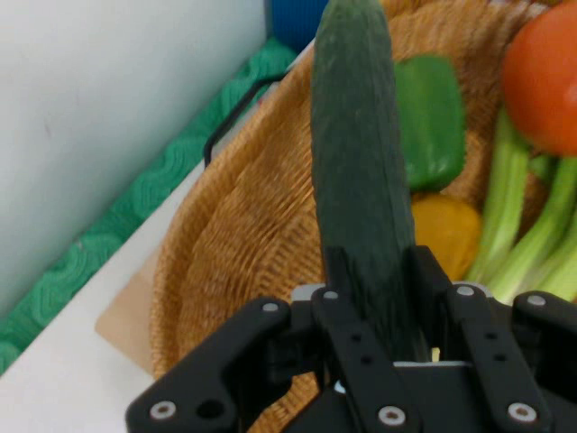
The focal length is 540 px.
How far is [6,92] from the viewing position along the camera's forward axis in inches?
16.50

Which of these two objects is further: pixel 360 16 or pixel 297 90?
pixel 297 90

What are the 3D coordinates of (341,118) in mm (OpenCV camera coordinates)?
(19, -36, 200)

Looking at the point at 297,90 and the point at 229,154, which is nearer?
the point at 229,154

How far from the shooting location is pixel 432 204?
0.321 meters

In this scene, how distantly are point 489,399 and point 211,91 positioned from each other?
1.995 ft

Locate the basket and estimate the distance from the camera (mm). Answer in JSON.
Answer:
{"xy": [233, 244], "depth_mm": 350}

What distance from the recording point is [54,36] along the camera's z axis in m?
0.425

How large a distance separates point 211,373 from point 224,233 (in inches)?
8.95

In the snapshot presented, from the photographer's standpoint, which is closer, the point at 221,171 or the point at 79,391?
the point at 221,171

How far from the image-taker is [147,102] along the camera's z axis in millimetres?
571

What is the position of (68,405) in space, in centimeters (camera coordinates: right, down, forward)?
(-14.3, 12.3, 35.7)

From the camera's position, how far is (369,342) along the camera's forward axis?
0.118m

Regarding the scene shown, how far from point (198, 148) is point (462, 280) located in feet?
1.274

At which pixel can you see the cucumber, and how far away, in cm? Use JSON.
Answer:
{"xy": [361, 181], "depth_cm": 19.0}

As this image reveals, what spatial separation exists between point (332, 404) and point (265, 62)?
0.628 metres

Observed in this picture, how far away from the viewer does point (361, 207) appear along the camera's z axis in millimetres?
187

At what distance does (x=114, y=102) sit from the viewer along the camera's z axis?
529mm

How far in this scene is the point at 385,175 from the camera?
0.193m
